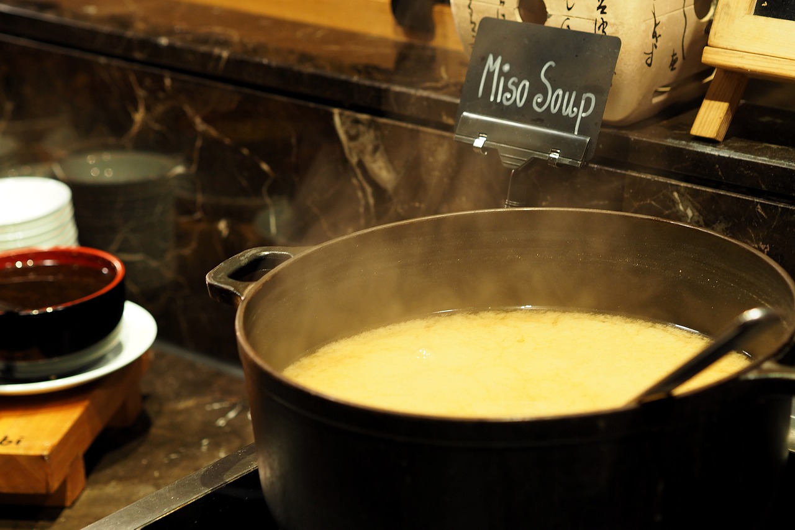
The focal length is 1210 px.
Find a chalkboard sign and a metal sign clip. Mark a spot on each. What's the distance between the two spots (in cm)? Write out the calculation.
Chalkboard sign: pixel (536, 91), depth: about 76.5 cm
Metal sign clip: pixel (521, 141), depth: about 77.1 cm
Offset across the image: about 3.2 cm
Depth offset = 77.1 - 76.5 = 0.6 cm
Total distance = sqrt(offset across the image^2 + depth offset^2) = sqrt(3.2^2 + 0.6^2) = 3.3 cm
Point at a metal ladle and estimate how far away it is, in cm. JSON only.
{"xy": [712, 351], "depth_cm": 54.0}
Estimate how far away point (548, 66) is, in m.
0.758
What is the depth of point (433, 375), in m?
0.681
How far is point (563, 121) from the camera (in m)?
0.758
